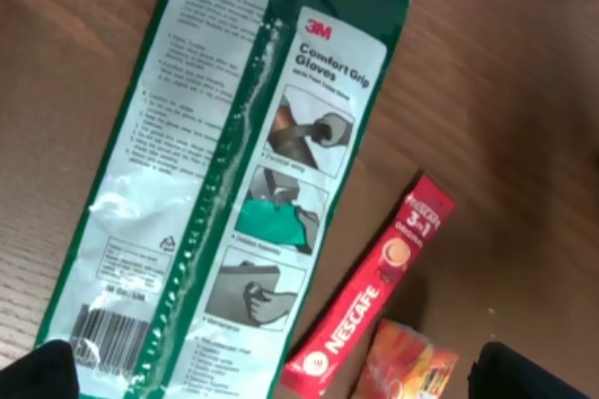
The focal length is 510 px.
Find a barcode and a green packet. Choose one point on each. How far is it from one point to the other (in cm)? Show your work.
Barcode: pixel (106, 336), depth ≈ 26.8 cm
Green packet: pixel (277, 21), depth ≈ 28.3 cm
Difference in the image plane ≈ 19.3 cm
Depth difference = 28.3 − 26.8 = 1.5 cm
Straight-line distance = √(difference in the image plane² + depth difference²) = √(19.3² + 1.5²) = 19.4 cm
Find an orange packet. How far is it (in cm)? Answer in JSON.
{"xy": [407, 368], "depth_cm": 28.4}
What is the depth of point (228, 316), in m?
0.282
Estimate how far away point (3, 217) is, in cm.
26.4
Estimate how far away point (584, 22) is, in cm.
36.1
